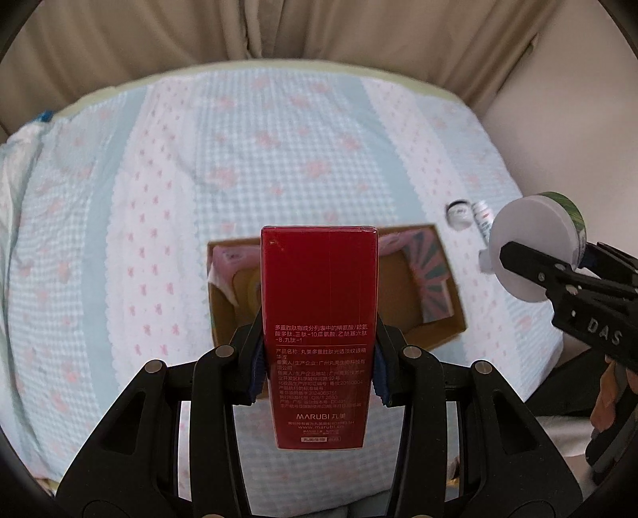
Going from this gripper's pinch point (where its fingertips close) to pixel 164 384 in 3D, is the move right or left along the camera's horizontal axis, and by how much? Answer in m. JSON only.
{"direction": "left", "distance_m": 0.049}

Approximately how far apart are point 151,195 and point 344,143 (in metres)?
0.38

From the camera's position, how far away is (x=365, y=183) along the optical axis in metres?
0.45

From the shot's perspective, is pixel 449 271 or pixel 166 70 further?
pixel 166 70

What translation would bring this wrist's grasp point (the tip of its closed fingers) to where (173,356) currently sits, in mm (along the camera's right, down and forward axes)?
(-191, 106, 128)

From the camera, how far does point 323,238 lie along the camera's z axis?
0.09m

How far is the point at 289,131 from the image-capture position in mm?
453

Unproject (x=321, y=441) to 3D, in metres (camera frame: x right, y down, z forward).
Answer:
(0.001, 0.088, 0.087)

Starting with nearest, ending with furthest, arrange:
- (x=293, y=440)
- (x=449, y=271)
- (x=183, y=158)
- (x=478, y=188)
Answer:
(x=293, y=440) → (x=449, y=271) → (x=183, y=158) → (x=478, y=188)

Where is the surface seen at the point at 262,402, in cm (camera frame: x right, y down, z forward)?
(-7.6, 20.5, 27.5)

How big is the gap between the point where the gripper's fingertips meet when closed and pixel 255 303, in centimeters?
20.6

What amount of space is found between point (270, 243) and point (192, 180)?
1.147 feet

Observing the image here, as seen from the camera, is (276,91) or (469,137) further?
(469,137)

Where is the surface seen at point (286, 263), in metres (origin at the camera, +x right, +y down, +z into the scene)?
(-0.012, 0.005, 0.087)

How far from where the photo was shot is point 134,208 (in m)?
0.31

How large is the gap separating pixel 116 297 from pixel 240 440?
261 millimetres

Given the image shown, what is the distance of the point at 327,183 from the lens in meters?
0.42

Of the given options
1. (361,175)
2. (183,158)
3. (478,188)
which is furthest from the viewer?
(478,188)

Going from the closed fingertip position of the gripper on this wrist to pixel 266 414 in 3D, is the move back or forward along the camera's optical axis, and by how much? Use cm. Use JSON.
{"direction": "forward", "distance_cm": 13.8}

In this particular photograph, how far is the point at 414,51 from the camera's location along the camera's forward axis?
53.3 cm

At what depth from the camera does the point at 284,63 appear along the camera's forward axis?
542mm

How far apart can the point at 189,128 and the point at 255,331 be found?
1.543 ft

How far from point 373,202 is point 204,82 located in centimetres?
50.3

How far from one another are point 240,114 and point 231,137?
0.08 m

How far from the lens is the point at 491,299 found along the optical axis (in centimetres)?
42.3

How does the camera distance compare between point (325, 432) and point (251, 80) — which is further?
point (251, 80)

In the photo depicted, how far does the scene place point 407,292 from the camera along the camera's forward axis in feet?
1.23
